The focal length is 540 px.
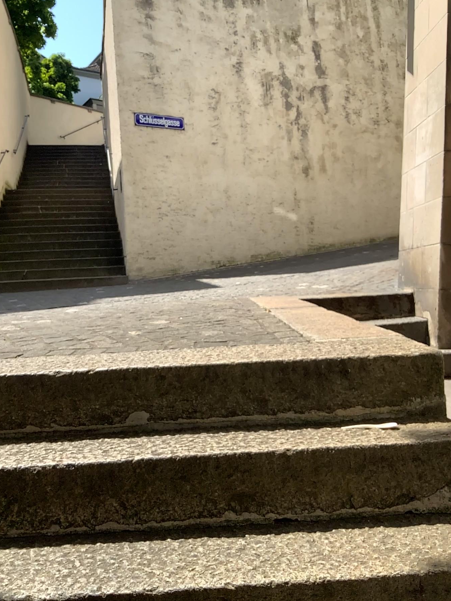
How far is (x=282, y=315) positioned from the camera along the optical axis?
2.47m

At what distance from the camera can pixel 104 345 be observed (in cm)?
203

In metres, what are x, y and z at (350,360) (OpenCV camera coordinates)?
(0.37, 0.18, 1.63)

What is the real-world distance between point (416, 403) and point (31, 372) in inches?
45.5

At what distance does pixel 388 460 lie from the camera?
1392 mm

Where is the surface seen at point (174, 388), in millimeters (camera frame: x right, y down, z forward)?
(-152, 261, 1618)

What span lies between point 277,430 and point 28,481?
0.67m

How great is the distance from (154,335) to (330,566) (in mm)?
1247

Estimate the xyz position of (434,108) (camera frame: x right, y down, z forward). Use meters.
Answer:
(1.39, -1.28, 3.59)

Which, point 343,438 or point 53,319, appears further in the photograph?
point 53,319

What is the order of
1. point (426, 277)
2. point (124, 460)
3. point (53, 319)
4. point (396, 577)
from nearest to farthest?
1. point (396, 577)
2. point (124, 460)
3. point (53, 319)
4. point (426, 277)

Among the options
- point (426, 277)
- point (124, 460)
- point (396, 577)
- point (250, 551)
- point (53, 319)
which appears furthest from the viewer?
point (426, 277)

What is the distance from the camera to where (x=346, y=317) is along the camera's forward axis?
227 centimetres

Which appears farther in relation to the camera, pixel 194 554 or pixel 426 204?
pixel 426 204

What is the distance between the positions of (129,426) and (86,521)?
1.06 feet

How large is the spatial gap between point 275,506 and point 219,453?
0.64 ft

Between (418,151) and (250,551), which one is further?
(418,151)

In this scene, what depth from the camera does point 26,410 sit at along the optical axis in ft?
5.31

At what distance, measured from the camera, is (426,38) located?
11.8 feet

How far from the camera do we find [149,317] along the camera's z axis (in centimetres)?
267

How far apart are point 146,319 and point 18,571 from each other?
4.90 feet

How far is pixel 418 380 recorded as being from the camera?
5.34ft

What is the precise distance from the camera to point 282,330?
2161 millimetres
